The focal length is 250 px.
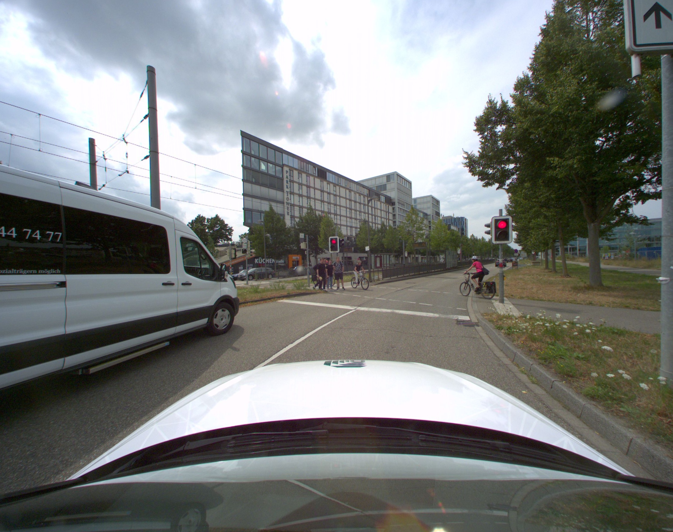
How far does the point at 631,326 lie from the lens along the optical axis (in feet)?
18.8

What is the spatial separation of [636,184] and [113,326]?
17.1 metres

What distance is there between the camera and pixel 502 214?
30.7ft

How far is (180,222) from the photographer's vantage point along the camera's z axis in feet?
14.4

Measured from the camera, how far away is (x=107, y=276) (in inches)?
122

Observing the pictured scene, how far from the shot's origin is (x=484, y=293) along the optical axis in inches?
407

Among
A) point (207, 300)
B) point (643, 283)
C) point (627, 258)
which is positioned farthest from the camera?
point (627, 258)

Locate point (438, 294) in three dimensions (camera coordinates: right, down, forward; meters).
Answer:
(4.65, 1.41, 12.08)

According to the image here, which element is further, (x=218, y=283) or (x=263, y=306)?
(x=263, y=306)

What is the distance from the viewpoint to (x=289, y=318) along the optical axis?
684 centimetres

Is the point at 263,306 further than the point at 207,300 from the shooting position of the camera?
Yes

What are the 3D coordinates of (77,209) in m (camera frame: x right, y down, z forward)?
(-2.94, -0.60, 2.80)

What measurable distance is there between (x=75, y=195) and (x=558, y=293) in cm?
1482

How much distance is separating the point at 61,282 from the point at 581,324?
870 centimetres

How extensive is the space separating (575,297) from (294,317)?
10.9 meters

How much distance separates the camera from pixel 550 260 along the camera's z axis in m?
36.0

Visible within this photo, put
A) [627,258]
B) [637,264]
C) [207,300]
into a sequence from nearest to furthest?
[207,300] → [637,264] → [627,258]

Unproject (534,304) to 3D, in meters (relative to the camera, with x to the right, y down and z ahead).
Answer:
(6.76, 1.38, 8.81)

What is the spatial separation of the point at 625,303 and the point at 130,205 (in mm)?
13185

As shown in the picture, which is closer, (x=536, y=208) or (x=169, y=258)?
(x=169, y=258)

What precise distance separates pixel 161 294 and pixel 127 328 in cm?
69

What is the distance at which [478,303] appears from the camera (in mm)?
9446

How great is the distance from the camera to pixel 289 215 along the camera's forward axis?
60.9 m
